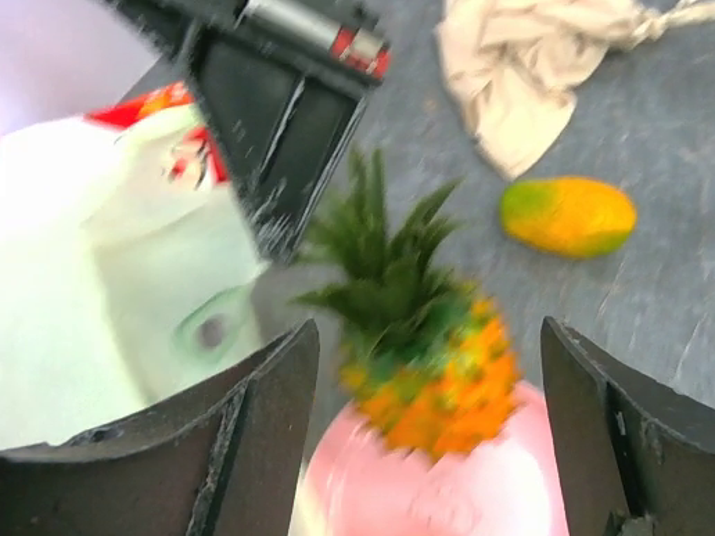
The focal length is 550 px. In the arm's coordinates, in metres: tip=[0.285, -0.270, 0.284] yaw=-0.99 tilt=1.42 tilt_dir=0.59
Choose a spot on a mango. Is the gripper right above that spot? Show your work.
Mango: pixel (570, 215)
Going straight down, the gripper lands at: (475, 487)
Offset right in the picture ≈ 0.084 m
Offset up in the picture ≈ 0.189 m
Picture right, in the arm's axes = (cos(yaw), sin(yaw)) = (cos(-0.99), sin(-0.99)) = (0.549, -0.836)
Picture up, in the arm's axes = (-sin(yaw), cos(yaw)) = (0.836, 0.549)
Move = offset right × picture right + offset up × picture up = 0.084 × (0.549, -0.836) + 0.189 × (0.836, 0.549) = (0.204, 0.034) m
Goal = tip + move = (0.285, -0.270) + (0.204, 0.034) = (0.489, -0.236) m
Length of the move = √(0.204² + 0.034²) = 0.207 m
Lined up (within 0.02 m)? 0.207 ≥ 0.02, so no
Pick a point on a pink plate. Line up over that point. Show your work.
Pink plate: pixel (492, 502)
Going straight down, the gripper lands at: (475, 487)
Offset right in the picture ≈ 0.011 m
Offset up in the picture ≈ -0.010 m
Picture right, in the arm's axes = (cos(yaw), sin(yaw)) = (cos(-0.99), sin(-0.99)) = (0.549, -0.836)
Picture up, in the arm's axes = (-sin(yaw), cos(yaw)) = (0.836, 0.549)
Move = offset right × picture right + offset up × picture up = 0.011 × (0.549, -0.836) + (-0.010) × (0.836, 0.549) = (-0.002, -0.015) m
Goal = tip + move = (0.285, -0.270) + (-0.002, -0.015) = (0.283, -0.285) m
Length of the move = √((-0.002)² + (-0.015)²) = 0.015 m
Already lined up (within 0.02 m)? 0.015 < 0.02, so yes
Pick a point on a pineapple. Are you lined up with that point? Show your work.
Pineapple: pixel (428, 359)
Going straight down, the gripper lands at: (475, 487)
Offset right in the picture ≈ -0.014 m
Offset up in the picture ≈ 0.038 m
Picture right, in the arm's axes = (cos(yaw), sin(yaw)) = (cos(-0.99), sin(-0.99)) = (0.549, -0.836)
Picture up, in the arm's axes = (-sin(yaw), cos(yaw)) = (0.836, 0.549)
Move = offset right × picture right + offset up × picture up = -0.014 × (0.549, -0.836) + 0.038 × (0.836, 0.549) = (0.024, 0.033) m
Goal = tip + move = (0.285, -0.270) + (0.024, 0.033) = (0.309, -0.237) m
Length of the move = √(0.024² + 0.033²) = 0.041 m
Lined up (within 0.02 m)? 0.041 ≥ 0.02, so no
